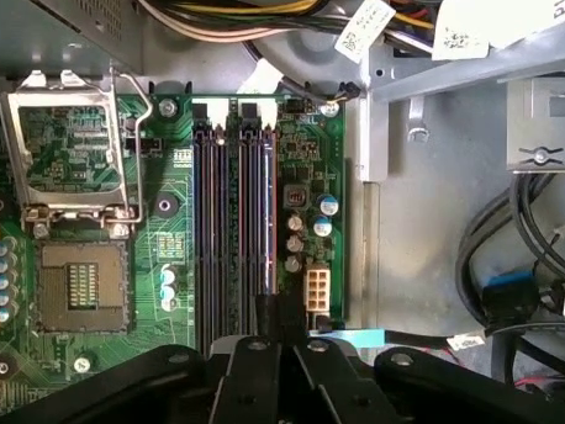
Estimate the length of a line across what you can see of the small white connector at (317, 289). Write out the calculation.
True span ≈ 2.2 cm
Edge pixels: (317, 265), (317, 314)
Span in pixels = 314 − 265 = 49 px
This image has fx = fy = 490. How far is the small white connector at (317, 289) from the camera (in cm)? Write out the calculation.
Distance from the camera = focal length × true span / span in pixels = 490 × 2.2 / 49 = 22.0 cm
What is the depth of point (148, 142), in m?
0.208
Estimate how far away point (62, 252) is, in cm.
21.6
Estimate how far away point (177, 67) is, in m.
0.225
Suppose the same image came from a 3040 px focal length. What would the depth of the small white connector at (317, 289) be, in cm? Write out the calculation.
Distance from the camera = focal length × true span / span in pixels = 3040 × 2.2 / 49 = 136.5 cm
